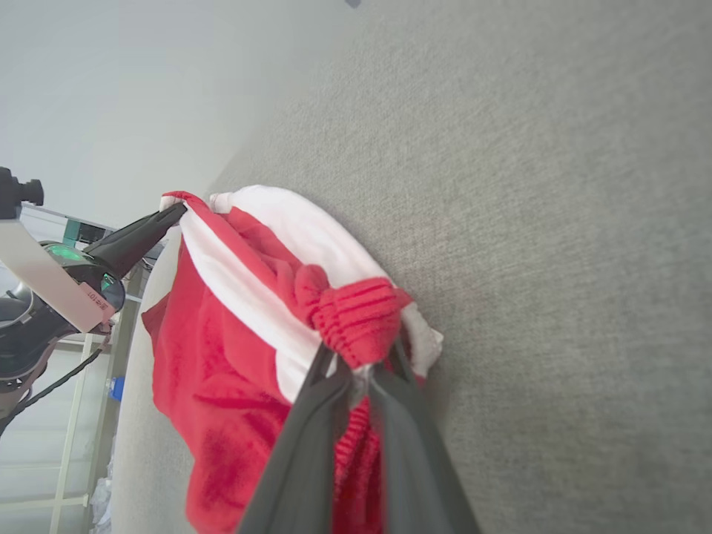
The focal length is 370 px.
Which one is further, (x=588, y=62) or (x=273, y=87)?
(x=273, y=87)

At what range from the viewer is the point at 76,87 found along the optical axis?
2.069 feet

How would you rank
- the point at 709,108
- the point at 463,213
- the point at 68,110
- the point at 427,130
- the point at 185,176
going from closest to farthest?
the point at 709,108, the point at 463,213, the point at 427,130, the point at 68,110, the point at 185,176

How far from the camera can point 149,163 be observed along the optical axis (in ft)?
2.637

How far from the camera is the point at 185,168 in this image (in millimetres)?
814

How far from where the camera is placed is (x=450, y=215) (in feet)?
0.468

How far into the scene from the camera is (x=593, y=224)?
10.2 centimetres

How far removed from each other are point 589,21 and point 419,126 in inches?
2.87

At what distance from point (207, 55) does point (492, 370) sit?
643 mm

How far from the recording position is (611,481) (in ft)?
0.264

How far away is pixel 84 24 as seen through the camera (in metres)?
0.534

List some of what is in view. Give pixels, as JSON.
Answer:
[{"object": "bunched waistband", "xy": [356, 318]}]

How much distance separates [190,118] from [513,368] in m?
0.740

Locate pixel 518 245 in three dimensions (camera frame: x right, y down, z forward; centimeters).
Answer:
(5.1, -0.7, 11.7)

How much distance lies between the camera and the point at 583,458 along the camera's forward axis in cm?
8.6

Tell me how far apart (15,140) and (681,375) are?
1.049 m

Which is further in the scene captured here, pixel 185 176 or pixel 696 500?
pixel 185 176

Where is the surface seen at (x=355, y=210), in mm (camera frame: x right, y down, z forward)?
(0, -29, 196)
